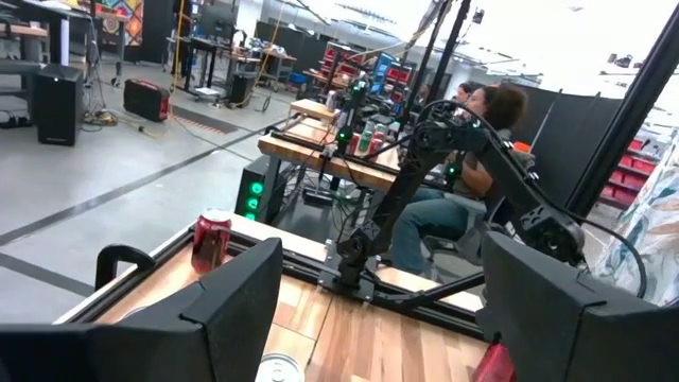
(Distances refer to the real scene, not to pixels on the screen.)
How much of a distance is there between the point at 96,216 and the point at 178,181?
841mm

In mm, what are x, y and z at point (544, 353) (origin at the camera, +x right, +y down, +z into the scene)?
(45, 35, 75)

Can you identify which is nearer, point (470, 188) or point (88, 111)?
point (470, 188)

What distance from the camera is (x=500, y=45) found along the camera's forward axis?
465.7cm

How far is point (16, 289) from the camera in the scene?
60.67 inches

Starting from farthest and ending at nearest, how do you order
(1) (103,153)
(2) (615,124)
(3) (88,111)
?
(3) (88,111)
(1) (103,153)
(2) (615,124)

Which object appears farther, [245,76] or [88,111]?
[245,76]

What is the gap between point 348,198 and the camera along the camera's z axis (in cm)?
278.9

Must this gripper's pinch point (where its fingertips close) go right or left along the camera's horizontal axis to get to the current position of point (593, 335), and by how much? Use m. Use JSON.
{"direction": "right", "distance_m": 0.035}

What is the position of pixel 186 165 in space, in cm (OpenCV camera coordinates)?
(-152.4, -28.2, 335.6)

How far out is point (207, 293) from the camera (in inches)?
2.72

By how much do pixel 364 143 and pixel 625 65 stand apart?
4225 mm

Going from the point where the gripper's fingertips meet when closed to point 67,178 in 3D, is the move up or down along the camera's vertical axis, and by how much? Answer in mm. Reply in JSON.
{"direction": "up", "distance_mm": 131}

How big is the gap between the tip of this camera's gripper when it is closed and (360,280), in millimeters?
685

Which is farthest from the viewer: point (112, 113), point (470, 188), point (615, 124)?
point (112, 113)

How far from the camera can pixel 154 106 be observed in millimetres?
4146

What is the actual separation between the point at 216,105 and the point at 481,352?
5.67m

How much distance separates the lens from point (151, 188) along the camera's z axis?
2748 millimetres

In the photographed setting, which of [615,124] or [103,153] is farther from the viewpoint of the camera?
[103,153]

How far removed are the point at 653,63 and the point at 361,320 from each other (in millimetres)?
672

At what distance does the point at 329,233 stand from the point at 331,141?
0.80 meters

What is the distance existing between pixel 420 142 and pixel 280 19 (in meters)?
5.36

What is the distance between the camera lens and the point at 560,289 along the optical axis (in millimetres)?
69

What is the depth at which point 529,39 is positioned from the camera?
4.49 m

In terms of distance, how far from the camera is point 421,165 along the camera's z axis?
2.057 feet

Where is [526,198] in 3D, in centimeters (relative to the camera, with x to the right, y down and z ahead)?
(27.8, 0.8, 51.4)

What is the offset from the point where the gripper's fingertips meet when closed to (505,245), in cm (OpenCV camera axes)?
(3.4, -0.5, -1.8)
